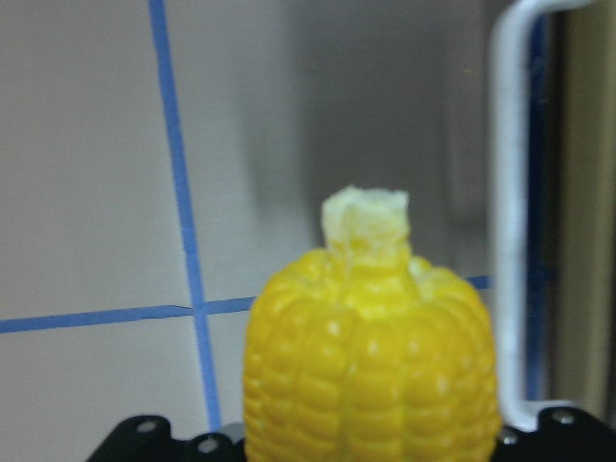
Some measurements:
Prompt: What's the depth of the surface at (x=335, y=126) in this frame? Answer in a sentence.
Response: It's about 29.8cm away.

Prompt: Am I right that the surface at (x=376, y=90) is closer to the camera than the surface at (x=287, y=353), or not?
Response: Nope

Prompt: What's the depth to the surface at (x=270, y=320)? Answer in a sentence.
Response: The surface at (x=270, y=320) sits about 10.3cm away.

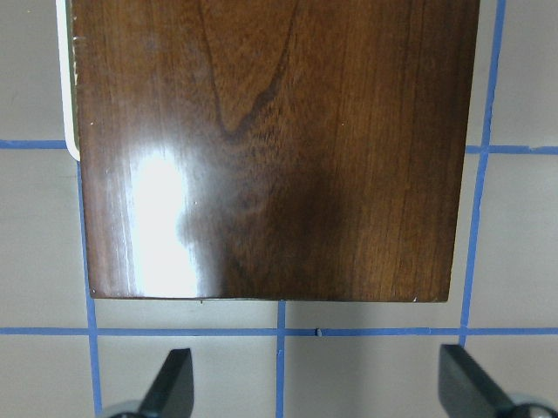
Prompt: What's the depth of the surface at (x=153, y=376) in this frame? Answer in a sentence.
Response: It's about 53.5cm away.

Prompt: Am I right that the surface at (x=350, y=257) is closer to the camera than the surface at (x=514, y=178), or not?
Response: Yep

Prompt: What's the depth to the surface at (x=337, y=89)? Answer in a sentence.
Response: The surface at (x=337, y=89) sits about 26.7cm away.

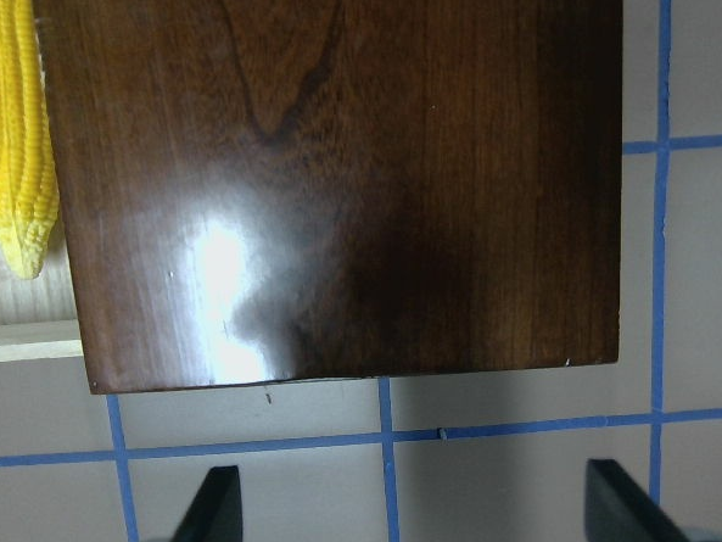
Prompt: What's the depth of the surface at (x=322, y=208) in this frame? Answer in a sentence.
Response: It's about 26.3cm away.

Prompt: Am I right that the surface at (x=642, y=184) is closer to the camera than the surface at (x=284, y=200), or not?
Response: Nope

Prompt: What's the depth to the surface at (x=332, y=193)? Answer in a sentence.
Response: The surface at (x=332, y=193) sits about 26.1cm away.

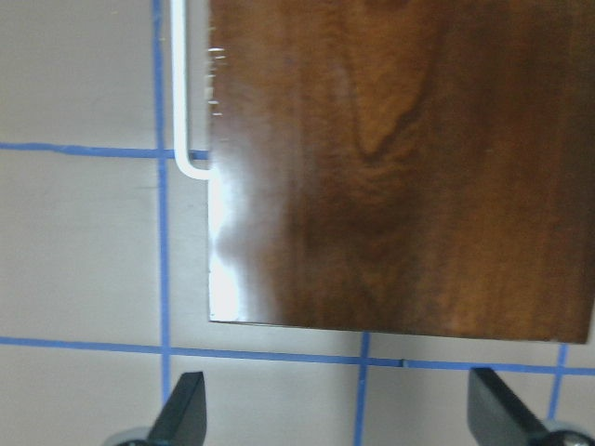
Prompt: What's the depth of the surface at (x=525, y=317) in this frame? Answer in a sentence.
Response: It's about 29.1cm away.

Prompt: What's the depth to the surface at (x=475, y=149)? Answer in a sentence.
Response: The surface at (x=475, y=149) sits about 27.0cm away.

